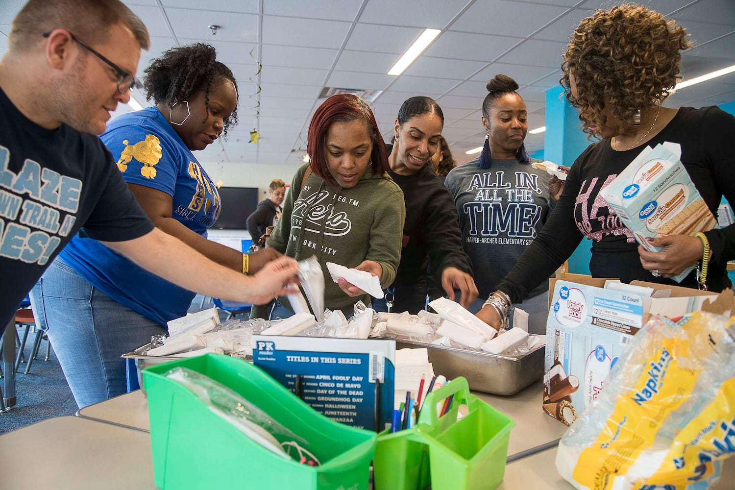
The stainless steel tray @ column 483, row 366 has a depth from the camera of 1.073 meters.
